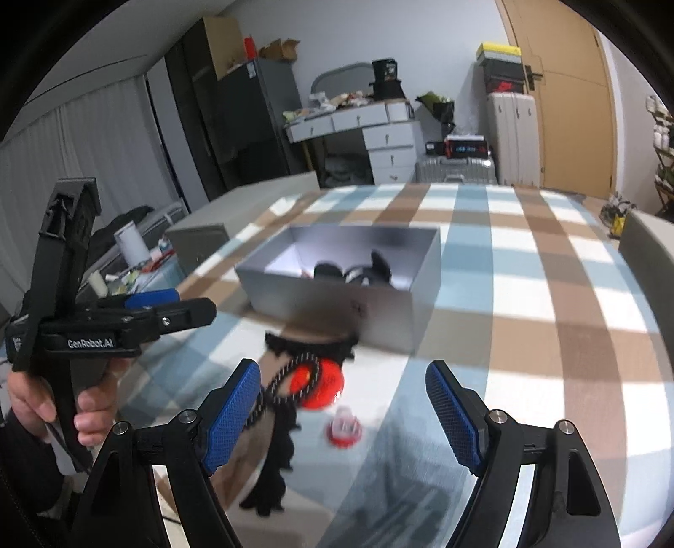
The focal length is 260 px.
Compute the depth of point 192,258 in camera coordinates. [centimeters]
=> about 69.1 cm
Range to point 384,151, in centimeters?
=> about 156.7 cm
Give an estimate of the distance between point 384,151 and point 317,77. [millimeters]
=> about 1031 mm
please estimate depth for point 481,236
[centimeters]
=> about 31.5 cm
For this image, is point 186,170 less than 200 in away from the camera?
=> yep
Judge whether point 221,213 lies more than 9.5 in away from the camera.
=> yep
